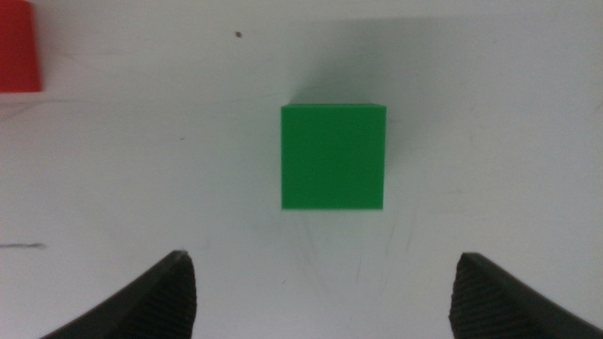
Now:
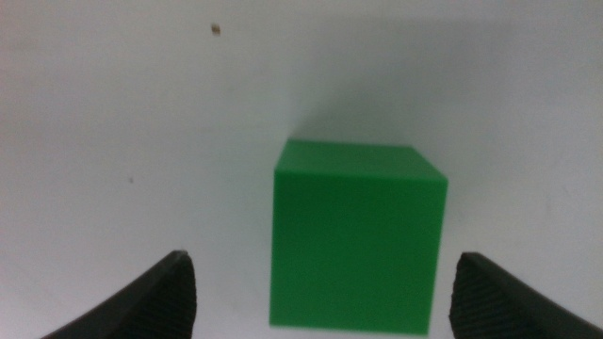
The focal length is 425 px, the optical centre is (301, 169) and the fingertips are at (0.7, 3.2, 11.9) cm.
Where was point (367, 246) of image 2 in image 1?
[341, 151]
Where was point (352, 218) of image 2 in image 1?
[330, 134]
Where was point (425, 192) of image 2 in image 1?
[373, 117]
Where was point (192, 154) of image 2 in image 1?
[224, 119]
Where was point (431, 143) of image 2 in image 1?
[384, 100]
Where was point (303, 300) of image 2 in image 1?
[304, 190]
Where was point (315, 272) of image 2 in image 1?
[310, 171]
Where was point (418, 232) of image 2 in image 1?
[372, 142]
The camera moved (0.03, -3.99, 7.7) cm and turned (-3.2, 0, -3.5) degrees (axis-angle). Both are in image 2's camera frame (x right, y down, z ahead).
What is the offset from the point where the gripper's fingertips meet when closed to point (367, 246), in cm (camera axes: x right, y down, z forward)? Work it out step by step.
In image 1: (341, 151)
Lens distortion: small
With the camera's turn undone = (341, 151) rotated by (3.2, 0, 3.5) degrees = (343, 130)
Disparity in y = 130 - 246 = -116 px
Pixels from centre = 130 - 169 = -39 px
Depth = (focal length × move down - pixels from centre × move ahead) / disparity = (425 × (-3.99) - (-39) × 7.7) / (-116) = (-1695.75 - (-300.3)) / (-116) = -1395.45 / (-116) = 12.0 cm
Right of the camera = (x - centre x) × depth / focal length = (367 - 301) × 12.0 / 425 = 1.9 cm
Down from the camera = (y - centre y) × depth / focal length = (246 - 169) × 12.0 / 425 = 2.2 cm
From the fingertips = (right, down, depth) - fingertips = (1.9, 2.2, 12.0) - (0.7, 3.2, 11.9) = (1.2, -1.0, 0.1) cm
Would closing now pinch that exact spot? maybe
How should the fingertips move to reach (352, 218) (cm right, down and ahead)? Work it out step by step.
In image 1: (330, 134)
Lens distortion: small
With the camera's turn undone = (330, 134) rotated by (3.2, 0, 3.5) degrees = (333, 112)
Disparity in y = 112 - 218 = -106 px
Pixels from centre = 112 - 169 = -57 px
Depth = (focal length × move down - pixels from centre × move ahead) / disparity = (425 × (-3.99) - (-57) × 7.7) / (-106) = (-1695.75 - (-438.9)) / (-106) = -1256.85 / (-106) = 11.9 cm
Right of the camera = (x - centre x) × depth / focal length = (352 - 301) × 11.9 / 425 = 1.4 cm
Down from the camera = (y - centre y) × depth / focal length = (218 - 169) × 11.9 / 425 = 1.4 cm
From the fingertips = (right, down, depth) - fingertips = (1.4, 1.4, 11.9) - (0.7, 3.2, 11.9) = (0.7, -1.8, 0.0) cm
Would closing now pinch that exact spot? maybe
